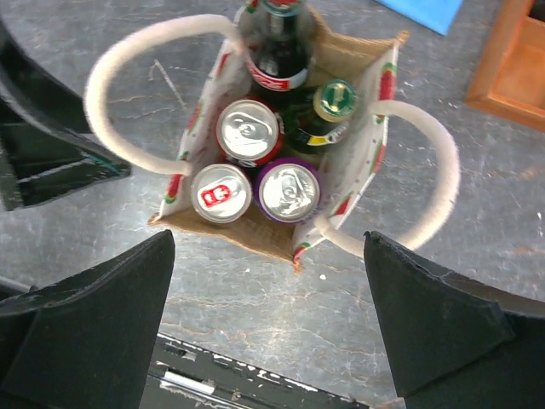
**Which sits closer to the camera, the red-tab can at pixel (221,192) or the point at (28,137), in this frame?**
the point at (28,137)

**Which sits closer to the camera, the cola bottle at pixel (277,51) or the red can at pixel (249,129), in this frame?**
the cola bottle

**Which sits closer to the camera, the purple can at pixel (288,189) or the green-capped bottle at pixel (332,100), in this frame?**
the green-capped bottle

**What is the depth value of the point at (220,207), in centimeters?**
~28.8 cm

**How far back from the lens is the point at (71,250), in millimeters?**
~433 mm

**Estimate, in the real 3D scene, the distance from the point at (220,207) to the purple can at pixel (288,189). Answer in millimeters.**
~64 mm

